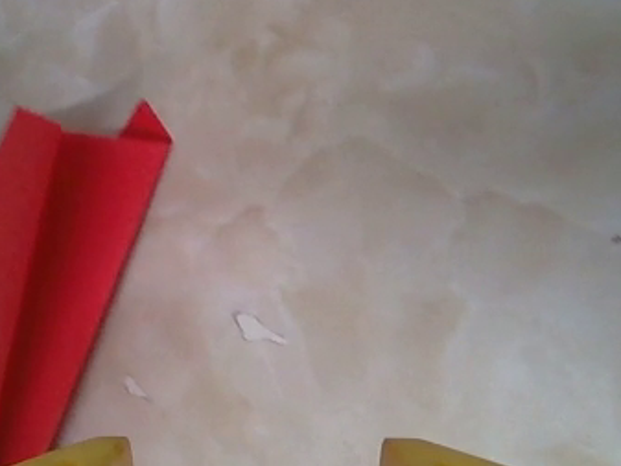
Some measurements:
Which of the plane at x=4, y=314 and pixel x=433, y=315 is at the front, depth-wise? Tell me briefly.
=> Looks like pixel x=433, y=315.
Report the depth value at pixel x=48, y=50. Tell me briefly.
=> 0.225 metres from the camera.
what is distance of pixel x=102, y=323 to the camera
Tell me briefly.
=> Maybe 0.219 metres.
